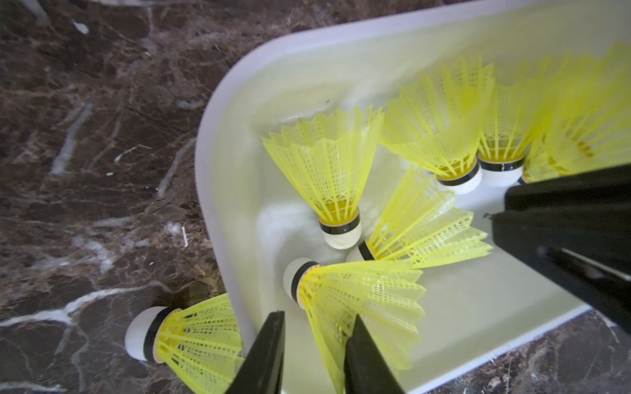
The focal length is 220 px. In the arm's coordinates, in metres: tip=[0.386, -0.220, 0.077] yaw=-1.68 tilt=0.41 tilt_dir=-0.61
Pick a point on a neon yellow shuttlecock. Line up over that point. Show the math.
Neon yellow shuttlecock: at (327, 179)
Spot straight below the gripper: (312, 321)
Offset right in the image: about 0.013 m
Offset up in the image: about 0.057 m
Image right, in the arm's axes = (cos(yaw), sin(yaw)) = (cos(-1.68), sin(-1.68)) = (-0.109, -0.994)
Image up, in the arm's axes = (-sin(yaw), cos(yaw)) = (0.994, -0.109)
Move = offset right * image right + offset up * image up = 0.013 * (-0.109, -0.994) + 0.057 * (0.994, -0.109) = (0.055, -0.019) m
New position = tip + move = (0.386, -0.220) + (0.055, -0.019) = (0.441, -0.239) m
Length of the move = sqrt(0.055^2 + (-0.019)^2) = 0.058 m
Already lined up (within 0.02 m)? 0.058 >= 0.02, so no
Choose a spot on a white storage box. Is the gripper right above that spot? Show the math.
White storage box: at (489, 302)
Spot straight below the gripper: (312, 321)
Offset right in the image: about 0.122 m
Offset up in the image: about -0.020 m (measured parallel to the ground, though from here the point appears above the landing spot)
Image right, in the arm's axes = (cos(yaw), sin(yaw)) = (cos(-1.68), sin(-1.68)) = (-0.109, -0.994)
Image up, in the arm's axes = (-sin(yaw), cos(yaw)) = (0.994, -0.109)
Move = offset right * image right + offset up * image up = 0.122 * (-0.109, -0.994) + (-0.020) * (0.994, -0.109) = (-0.033, -0.119) m
New position = tip + move = (0.386, -0.220) + (-0.033, -0.119) = (0.353, -0.339) m
Length of the move = sqrt((-0.033)^2 + (-0.119)^2) = 0.123 m
Lined up (within 0.02 m)? 0.123 >= 0.02, so no
